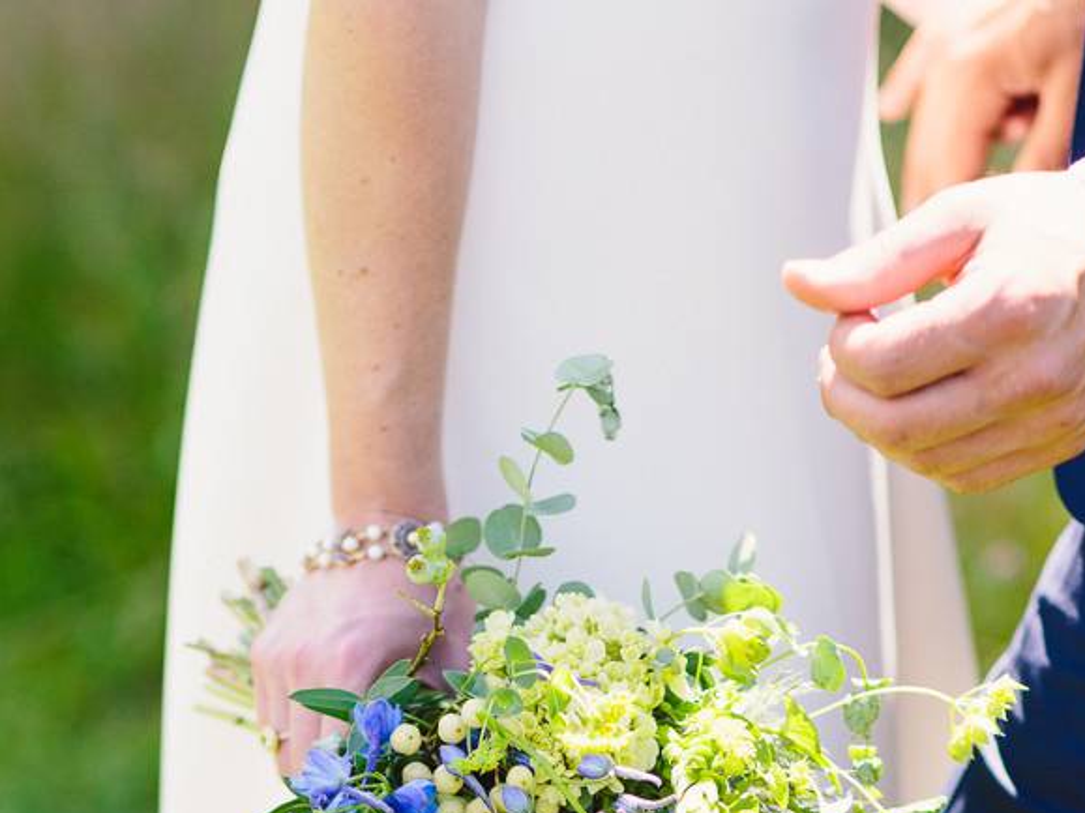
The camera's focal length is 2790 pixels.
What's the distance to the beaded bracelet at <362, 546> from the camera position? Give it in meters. 1.291 meters
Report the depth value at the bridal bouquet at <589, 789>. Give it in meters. 1.111 meters
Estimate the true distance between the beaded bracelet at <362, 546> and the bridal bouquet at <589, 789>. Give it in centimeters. 22.7 centimeters
